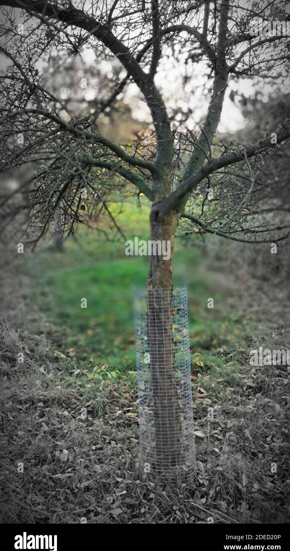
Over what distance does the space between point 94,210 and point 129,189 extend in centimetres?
139

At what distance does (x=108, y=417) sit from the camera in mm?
5006

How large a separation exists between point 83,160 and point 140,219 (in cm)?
697

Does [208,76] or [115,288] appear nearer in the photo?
[208,76]

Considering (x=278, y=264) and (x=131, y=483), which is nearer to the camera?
(x=131, y=483)

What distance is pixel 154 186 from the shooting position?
4139 mm

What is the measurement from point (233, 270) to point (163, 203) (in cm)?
776

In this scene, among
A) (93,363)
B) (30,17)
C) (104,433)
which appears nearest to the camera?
(30,17)

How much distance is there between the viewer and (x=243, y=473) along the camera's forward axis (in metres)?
4.21

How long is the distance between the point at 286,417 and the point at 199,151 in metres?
3.03

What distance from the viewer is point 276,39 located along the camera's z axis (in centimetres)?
424

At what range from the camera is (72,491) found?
4.14 m

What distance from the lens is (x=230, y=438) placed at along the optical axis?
4633 millimetres

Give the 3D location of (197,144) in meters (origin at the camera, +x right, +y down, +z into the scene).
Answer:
(0.47, -1.16, 3.89)

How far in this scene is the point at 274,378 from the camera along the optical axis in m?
5.41

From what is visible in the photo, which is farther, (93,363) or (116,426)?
(93,363)

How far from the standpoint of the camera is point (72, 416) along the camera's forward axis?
197 inches

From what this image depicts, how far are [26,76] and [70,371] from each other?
3.60 metres

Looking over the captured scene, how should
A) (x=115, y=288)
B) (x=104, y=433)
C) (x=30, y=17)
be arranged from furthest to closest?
(x=115, y=288) > (x=104, y=433) > (x=30, y=17)

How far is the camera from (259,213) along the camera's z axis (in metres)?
4.84

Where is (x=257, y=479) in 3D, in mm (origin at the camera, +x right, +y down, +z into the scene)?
(1063, 1931, 4198)

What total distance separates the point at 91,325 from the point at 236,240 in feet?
15.0

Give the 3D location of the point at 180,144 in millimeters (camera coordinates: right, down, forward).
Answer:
(405, -1492, 5001)
